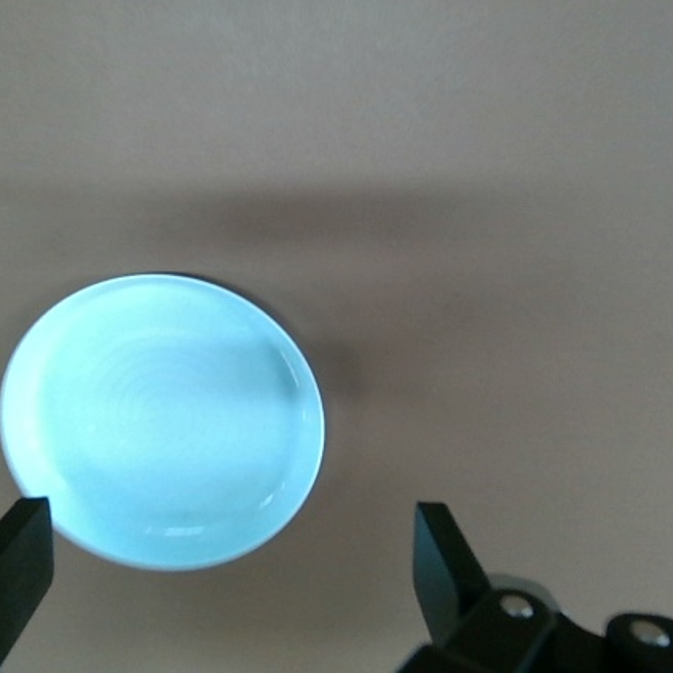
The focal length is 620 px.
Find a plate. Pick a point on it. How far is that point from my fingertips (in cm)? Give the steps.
Where the fingertips would meet: pixel (239, 517), depth ≈ 16.4 cm
Plate: pixel (160, 405), depth ≈ 36.2 cm
Ahead = object depth - fingertip depth = 36.2 - 16.4 = 19.8 cm
Right of the fingertips ≈ -5.9 cm
Down from the fingertips ≈ 0.7 cm
Distance = √(ahead² + right² + down²) = √(19.8² + (-5.9)² + 0.7²) = 20.7 cm
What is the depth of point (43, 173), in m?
0.33
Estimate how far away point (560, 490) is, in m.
0.37
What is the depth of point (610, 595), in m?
0.39
